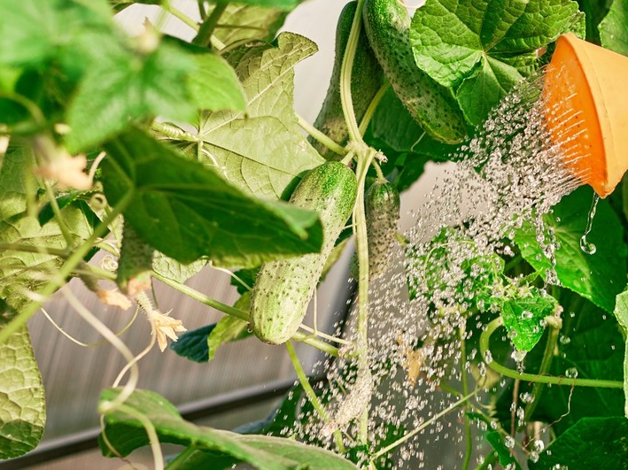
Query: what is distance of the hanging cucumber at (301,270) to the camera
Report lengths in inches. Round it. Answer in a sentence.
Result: The distance from the camera to the hanging cucumber at (301,270) is 26 in.
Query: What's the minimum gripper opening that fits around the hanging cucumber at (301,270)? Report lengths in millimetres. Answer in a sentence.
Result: The real width of the hanging cucumber at (301,270) is roughly 35 mm.
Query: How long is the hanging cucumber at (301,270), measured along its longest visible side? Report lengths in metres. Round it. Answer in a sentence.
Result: The true length of the hanging cucumber at (301,270), not its pixel size, is 0.12 m.
